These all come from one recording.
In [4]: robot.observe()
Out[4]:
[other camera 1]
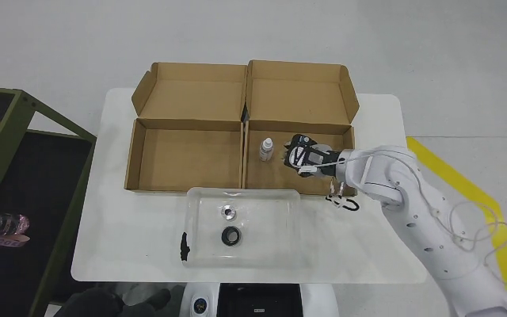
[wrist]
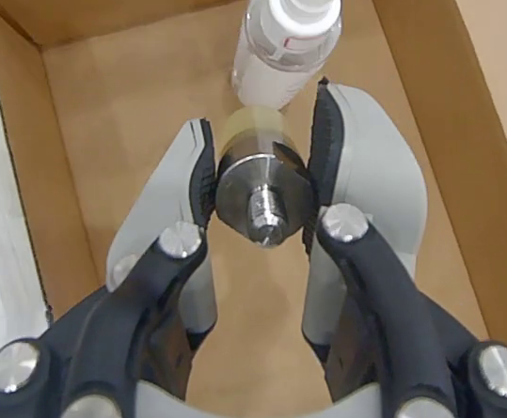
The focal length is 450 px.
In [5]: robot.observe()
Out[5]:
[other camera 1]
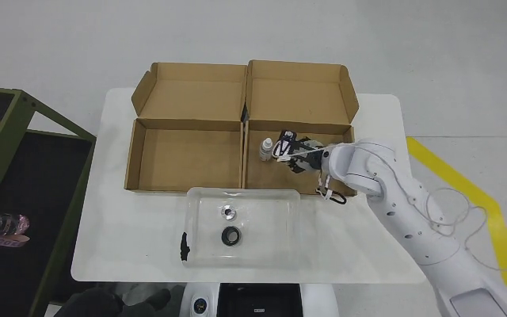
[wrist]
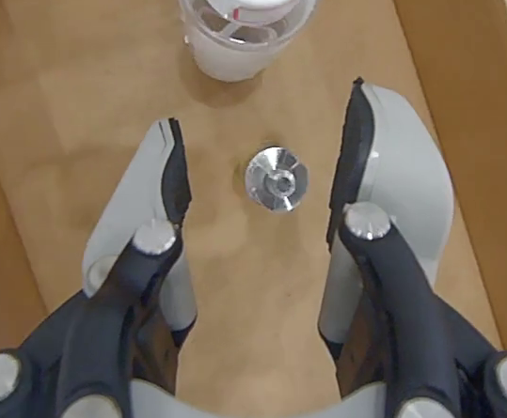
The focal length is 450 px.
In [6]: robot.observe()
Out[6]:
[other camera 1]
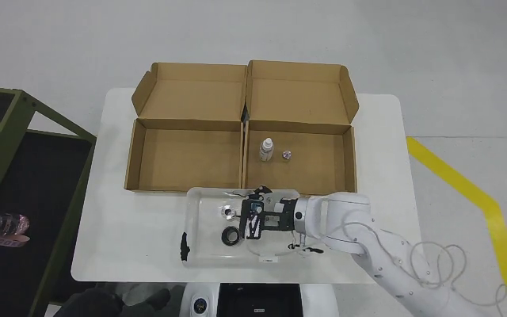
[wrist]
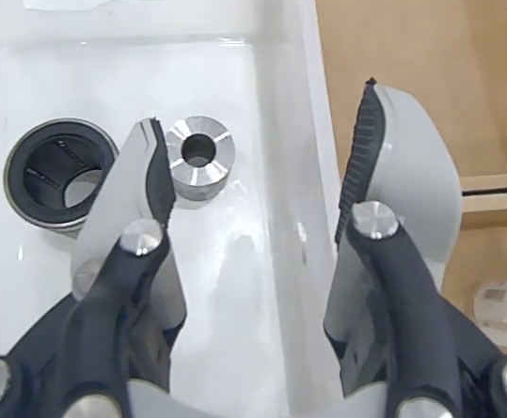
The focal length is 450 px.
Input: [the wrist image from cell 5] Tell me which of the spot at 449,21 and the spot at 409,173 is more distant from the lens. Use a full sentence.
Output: Depth comparison of the spot at 449,21 and the spot at 409,173: the farther is the spot at 449,21.
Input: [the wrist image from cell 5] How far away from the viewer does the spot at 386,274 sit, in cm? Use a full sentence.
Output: Along the camera's viewing axis, the spot at 386,274 is 8.2 cm out.
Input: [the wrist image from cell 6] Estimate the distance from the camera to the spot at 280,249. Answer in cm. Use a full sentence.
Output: Relative to the camera, the spot at 280,249 sits at a depth of 28.3 cm.
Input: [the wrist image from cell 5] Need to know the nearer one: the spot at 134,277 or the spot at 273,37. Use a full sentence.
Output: Of the spot at 134,277 and the spot at 273,37, the shallower in depth is the spot at 134,277.
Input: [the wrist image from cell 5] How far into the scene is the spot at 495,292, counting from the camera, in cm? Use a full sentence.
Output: The z-distance from the camera to the spot at 495,292 is 23.3 cm.
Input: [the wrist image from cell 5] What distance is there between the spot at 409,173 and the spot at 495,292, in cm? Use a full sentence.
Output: Measured point to point, the spot at 409,173 and the spot at 495,292 are 17.0 cm apart.
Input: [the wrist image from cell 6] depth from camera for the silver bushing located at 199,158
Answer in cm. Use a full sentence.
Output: The silver bushing located at 199,158 appears at a camera distance of 24.9 cm.
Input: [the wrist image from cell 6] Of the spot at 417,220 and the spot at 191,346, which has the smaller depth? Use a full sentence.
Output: Out of the spot at 417,220 and the spot at 191,346, closest to the camera is the spot at 417,220.
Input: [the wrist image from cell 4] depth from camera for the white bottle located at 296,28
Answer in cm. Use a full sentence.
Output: The depth of the white bottle located at 296,28 is 14.8 cm.
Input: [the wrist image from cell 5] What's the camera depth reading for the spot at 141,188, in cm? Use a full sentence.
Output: Seen from the camera, the spot at 141,188 lies at a depth of 10.5 cm.
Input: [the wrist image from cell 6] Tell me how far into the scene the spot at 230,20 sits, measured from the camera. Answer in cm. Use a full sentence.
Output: Measured from the camera, the spot at 230,20 is 27.9 cm away.
